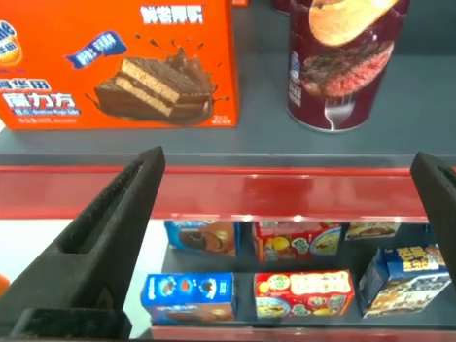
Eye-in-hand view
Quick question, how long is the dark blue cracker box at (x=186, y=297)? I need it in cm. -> 13.5 cm
